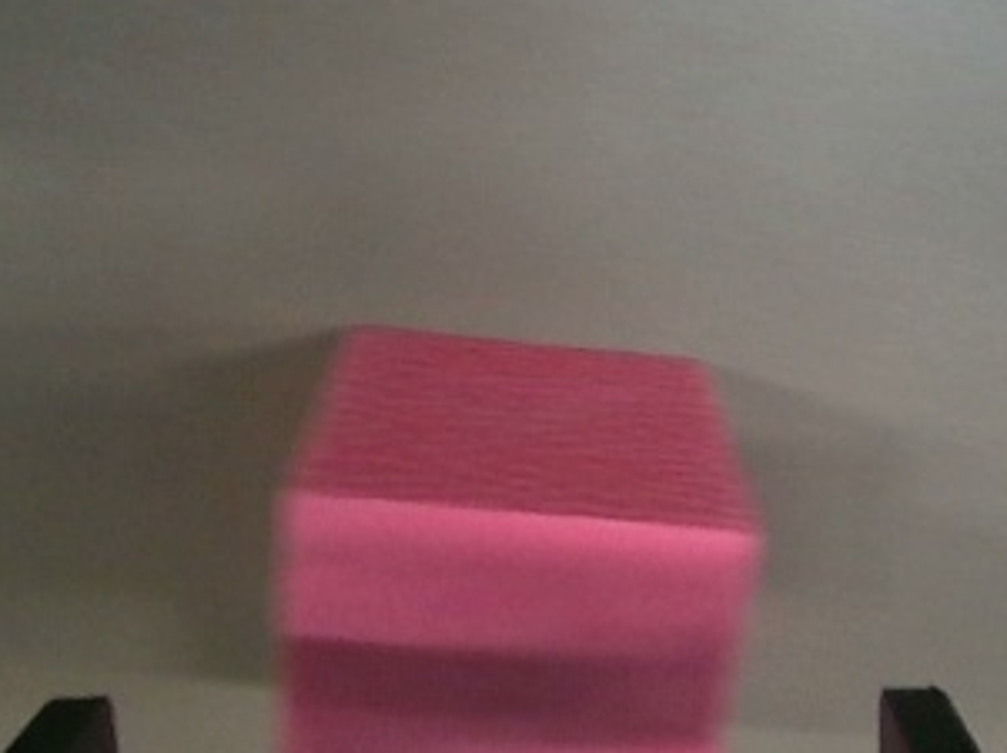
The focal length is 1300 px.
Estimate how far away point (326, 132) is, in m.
0.205
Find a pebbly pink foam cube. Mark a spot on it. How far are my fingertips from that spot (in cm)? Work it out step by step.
Where the fingertips would meet: pixel (501, 707), depth ≈ 16.4 cm
Pebbly pink foam cube: pixel (523, 540), depth ≈ 16.1 cm
Ahead = object depth - fingertip depth = 16.1 - 16.4 = -0.3 cm
Right of the fingertips ≈ 0.3 cm
Down from the fingertips ≈ -2.2 cm
Total distance = sqrt(ahead^2 + right^2 + down^2) = sqrt((-0.3)^2 + 0.3^2 + (-2.2)^2) = 2.2 cm
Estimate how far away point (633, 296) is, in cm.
21.4
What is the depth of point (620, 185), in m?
0.209
